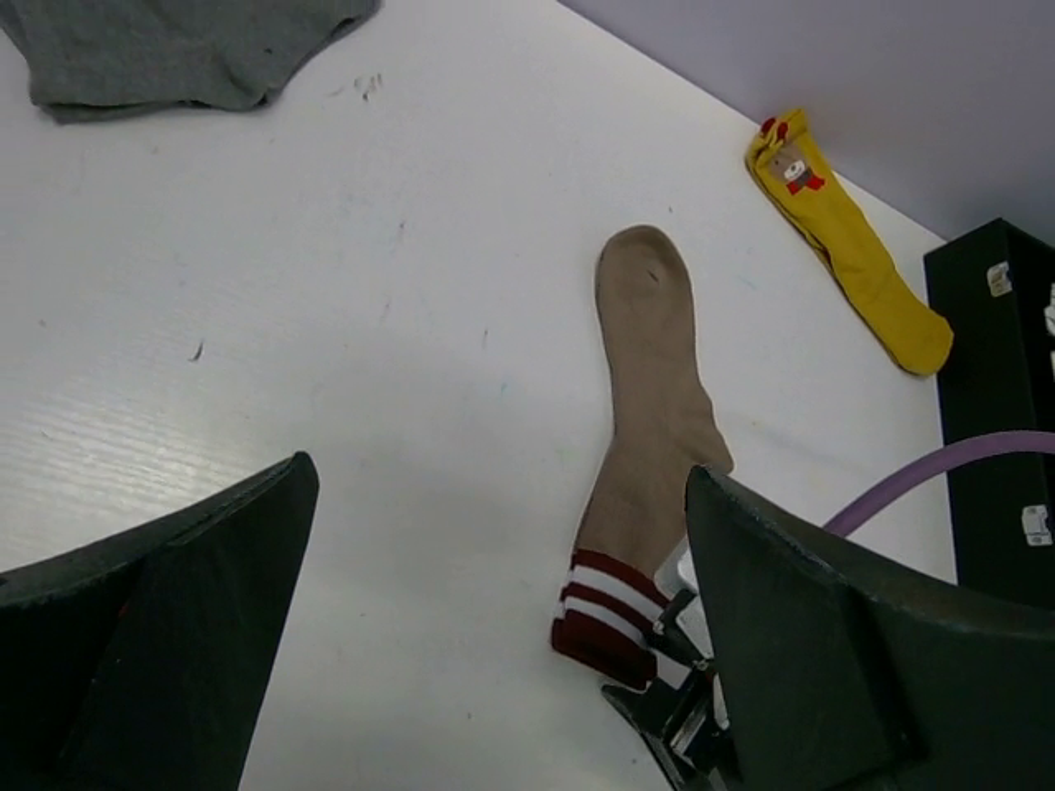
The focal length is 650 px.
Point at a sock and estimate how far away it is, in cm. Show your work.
Pixel: (788, 168)
Edge pixels: (764, 124), (932, 371)
Size in pixels = sqrt((932 - 764)^2 + (371 - 124)^2) = 299 px
True size: about 27.1 cm
Distance from the camera = focal length * true size / size in pixels = 650 * 27.1 / 299 = 58.9 cm
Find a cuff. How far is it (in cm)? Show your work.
Pixel: (610, 605)
Edge pixels: (596, 670), (630, 567)
Size in pixels = sqrt((630 - 596)^2 + (670 - 567)^2) = 108 px
True size: about 6.5 cm
Distance from the camera = focal length * true size / size in pixels = 650 * 6.5 / 108 = 39.1 cm
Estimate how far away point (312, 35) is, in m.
0.412
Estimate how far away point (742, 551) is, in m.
0.111
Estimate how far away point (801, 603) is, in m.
0.088
